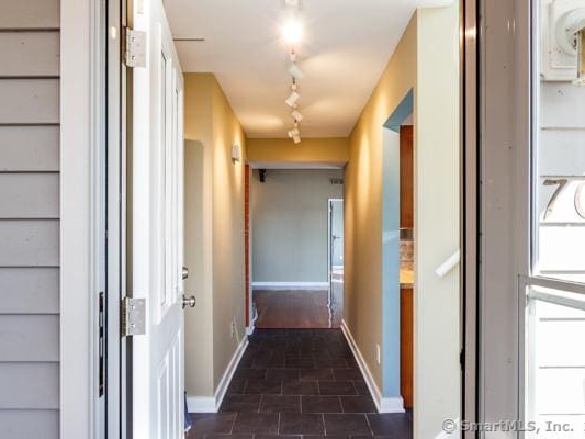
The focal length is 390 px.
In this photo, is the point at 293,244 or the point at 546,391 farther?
the point at 293,244

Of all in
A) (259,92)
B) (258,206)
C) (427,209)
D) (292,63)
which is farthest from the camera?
(258,206)

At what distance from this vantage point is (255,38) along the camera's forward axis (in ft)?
7.69

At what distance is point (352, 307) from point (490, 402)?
3475 mm

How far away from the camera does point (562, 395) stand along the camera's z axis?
0.80 metres

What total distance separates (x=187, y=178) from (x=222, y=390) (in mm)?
1688

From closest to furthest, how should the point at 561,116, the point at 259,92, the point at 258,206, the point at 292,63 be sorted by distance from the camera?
the point at 561,116, the point at 292,63, the point at 259,92, the point at 258,206

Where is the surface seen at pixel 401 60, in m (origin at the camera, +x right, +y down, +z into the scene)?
(0.65, -0.95, 2.31)

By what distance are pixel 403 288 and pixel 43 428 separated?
2398mm

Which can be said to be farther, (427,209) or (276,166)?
(276,166)

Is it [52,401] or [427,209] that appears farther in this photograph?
[427,209]

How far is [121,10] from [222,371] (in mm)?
2791

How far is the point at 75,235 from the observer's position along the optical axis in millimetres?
970

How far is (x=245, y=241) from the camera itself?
5.00 metres

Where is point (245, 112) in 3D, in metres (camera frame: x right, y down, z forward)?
(-0.47, -1.07, 3.88)

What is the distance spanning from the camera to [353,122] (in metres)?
4.22

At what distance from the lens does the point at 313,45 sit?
2.41m

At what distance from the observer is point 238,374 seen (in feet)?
11.6

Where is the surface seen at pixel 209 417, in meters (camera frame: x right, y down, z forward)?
(-0.60, 1.41, 2.77)

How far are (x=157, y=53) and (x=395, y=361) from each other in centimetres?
251

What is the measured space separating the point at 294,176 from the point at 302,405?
5963mm

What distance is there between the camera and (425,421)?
6.46 ft

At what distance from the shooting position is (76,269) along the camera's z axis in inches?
38.1
